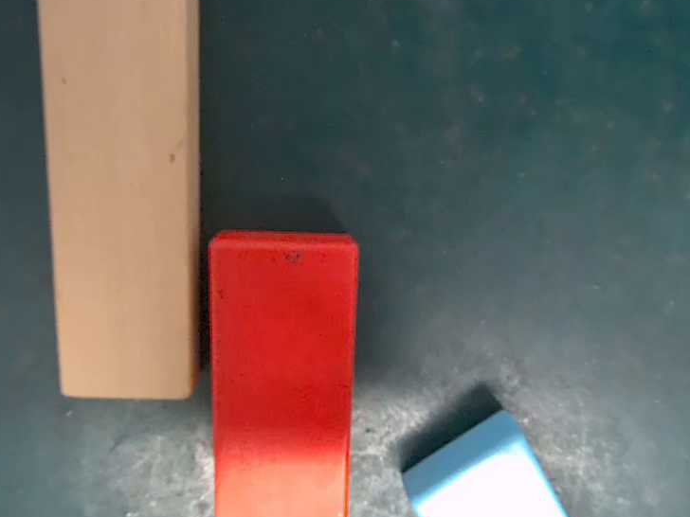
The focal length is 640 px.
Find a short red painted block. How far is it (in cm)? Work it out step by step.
Position in the image: (282, 381)
Endpoints: (211, 381), (353, 381)
Size in the image = 353 - 211 = 142 px
Actual size ≈ 2.6 cm
Distance from the camera = focal length · actual size / size in the image = 640 · 2.6 / 142 = 11.7 cm
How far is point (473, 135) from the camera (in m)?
0.129
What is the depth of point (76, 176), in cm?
10.9
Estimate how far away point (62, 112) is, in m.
0.106
